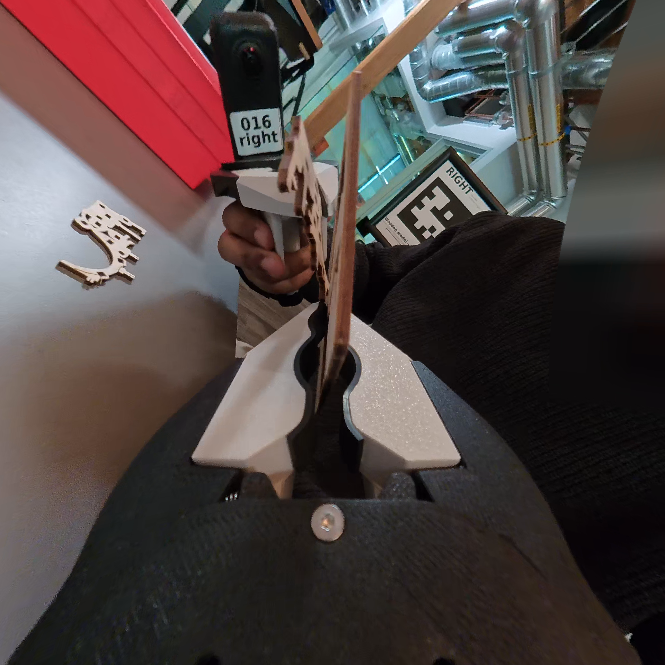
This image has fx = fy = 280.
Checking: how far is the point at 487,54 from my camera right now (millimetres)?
2405

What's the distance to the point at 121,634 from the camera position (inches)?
1.5

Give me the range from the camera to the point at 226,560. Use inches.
1.8

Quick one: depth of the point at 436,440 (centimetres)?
6.9

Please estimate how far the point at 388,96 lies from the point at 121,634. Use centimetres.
618.5

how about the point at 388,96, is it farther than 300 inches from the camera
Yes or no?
No

